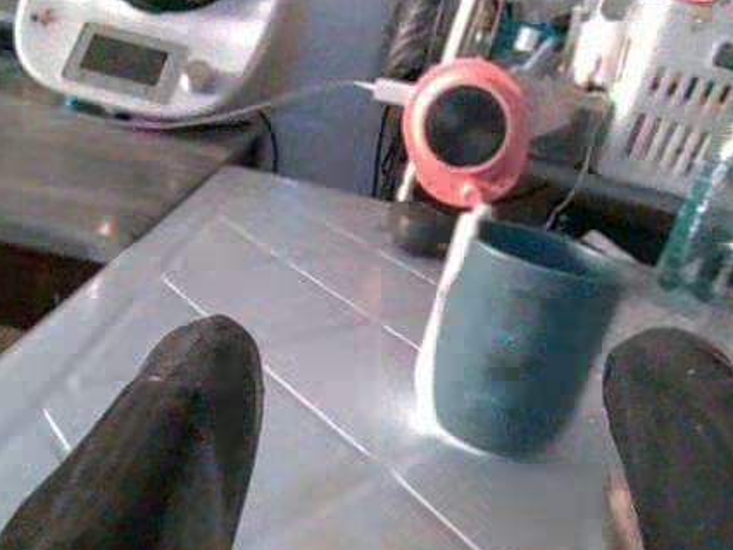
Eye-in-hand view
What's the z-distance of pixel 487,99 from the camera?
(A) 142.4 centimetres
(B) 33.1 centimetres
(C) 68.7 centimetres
(C)
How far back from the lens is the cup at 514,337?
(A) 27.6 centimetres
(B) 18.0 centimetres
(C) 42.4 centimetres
(A)
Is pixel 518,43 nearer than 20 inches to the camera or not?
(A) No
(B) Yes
(A)
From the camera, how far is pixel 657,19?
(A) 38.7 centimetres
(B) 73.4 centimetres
(B)
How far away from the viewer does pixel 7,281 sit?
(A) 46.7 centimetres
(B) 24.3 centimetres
(A)
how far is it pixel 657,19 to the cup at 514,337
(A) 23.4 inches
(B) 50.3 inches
(A)
